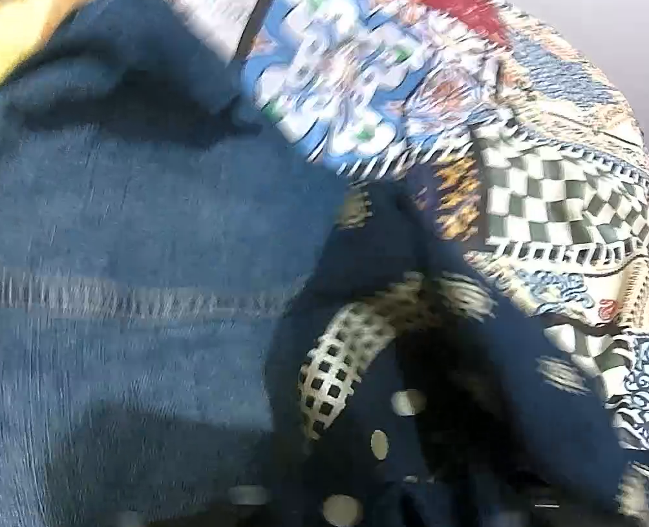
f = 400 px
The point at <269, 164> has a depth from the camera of 8 in.
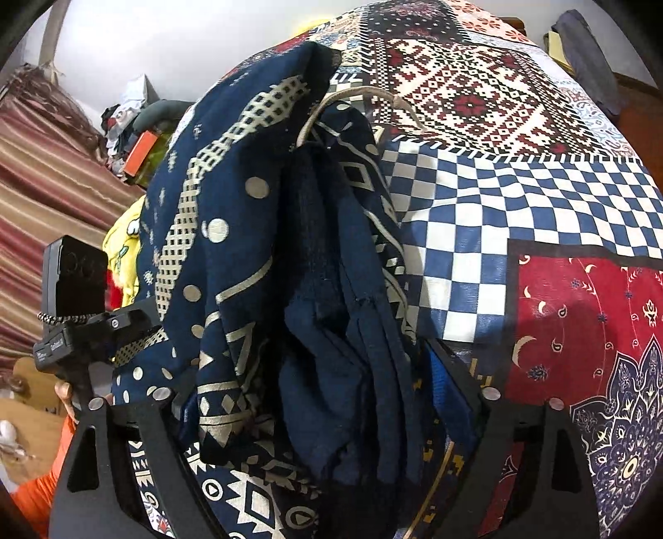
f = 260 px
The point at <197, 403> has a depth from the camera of 3 in.
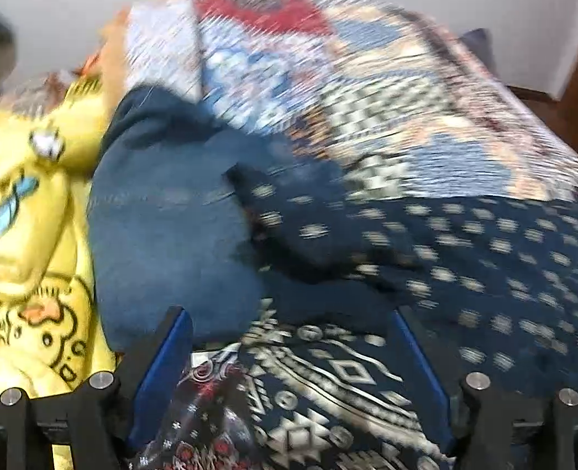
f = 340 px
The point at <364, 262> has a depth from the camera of 9 in.
